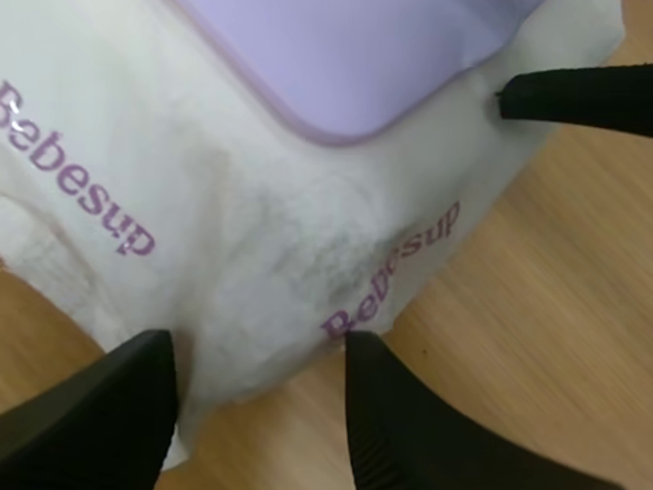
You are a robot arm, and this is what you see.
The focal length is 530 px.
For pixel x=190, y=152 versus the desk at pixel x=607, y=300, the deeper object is the desk at pixel x=607, y=300.
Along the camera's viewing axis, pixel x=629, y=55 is 28.3 cm out.
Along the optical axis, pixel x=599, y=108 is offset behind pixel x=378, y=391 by 2.6 cm.
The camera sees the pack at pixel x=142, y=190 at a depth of 10.1 cm.
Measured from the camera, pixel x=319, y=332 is 10.8 cm away.
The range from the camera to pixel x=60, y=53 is 10.2 cm.
